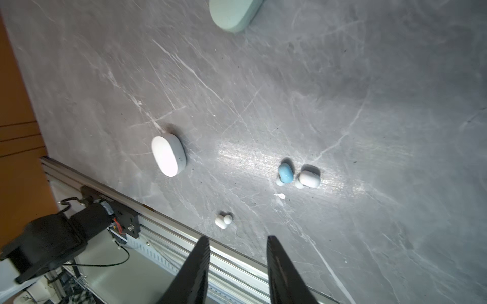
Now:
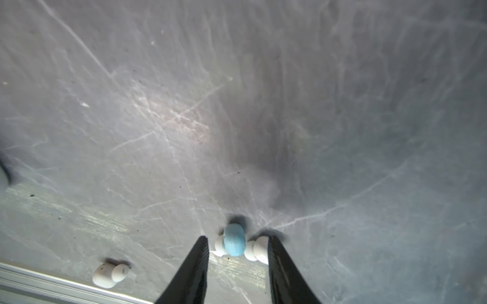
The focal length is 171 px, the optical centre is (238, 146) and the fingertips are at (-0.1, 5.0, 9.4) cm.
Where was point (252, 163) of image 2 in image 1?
[282, 121]
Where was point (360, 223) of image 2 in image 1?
[369, 144]
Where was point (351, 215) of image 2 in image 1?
[357, 139]
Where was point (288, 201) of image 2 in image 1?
[310, 140]
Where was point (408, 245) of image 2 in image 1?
[429, 158]
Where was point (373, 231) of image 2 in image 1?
[385, 150]
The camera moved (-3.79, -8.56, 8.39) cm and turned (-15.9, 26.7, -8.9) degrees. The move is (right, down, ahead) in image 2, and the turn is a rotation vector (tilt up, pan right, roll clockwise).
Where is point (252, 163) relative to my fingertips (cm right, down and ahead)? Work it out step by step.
In image 1: (282, 121)
Lens distortion: small
Corrected for the turn = (282, 121) rotated by (15.9, -26.7, 8.9) degrees = (208, 71)
Parallax in y = 71 − 163 = -92 px
Pixels from centre = 71 − 146 = -75 px
Depth = (focal length × move down − pixels from centre × move ahead) / parallax = (171 × (-8.56) − (-75) × 8.39) / (-92) = (-1463.76 − (-629.25)) / (-92) = -834.51 / (-92) = 9.1 cm
Right of the camera = (x − centre x) × depth / focal length = (252 − 238) × 9.1 / 171 = 0.7 cm
Down from the camera = (y − centre y) × depth / focal length = (163 − 146) × 9.1 / 171 = 0.9 cm
From the fingertips = (right, down, depth) − fingertips = (0.7, 0.9, 9.1) − (-0.1, 5.0, 9.4) = (0.8, -4.1, -0.3) cm
Between the fingers? no
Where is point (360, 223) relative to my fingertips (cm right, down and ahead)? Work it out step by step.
In image 1: (369, 144)
Lens distortion: small
Corrected for the turn = (369, 144) rotated by (15.9, -26.7, 8.9) degrees = (274, 111)
Parallax in y = 111 − 223 = -112 px
Pixels from centre = 111 − 146 = -35 px
Depth = (focal length × move down − pixels from centre × move ahead) / parallax = (171 × (-8.56) − (-35) × 8.39) / (-112) = (-1463.76 − (-293.65)) / (-112) = -1170.11 / (-112) = 10.4 cm
Right of the camera ≈ 7.5 cm
Down from the camera ≈ 4.4 cm
From the fingertips = (right, down, depth) − fingertips = (7.5, 4.4, 10.4) − (-0.1, 5.0, 9.4) = (7.6, -0.6, 1.0) cm
Between the fingers? no
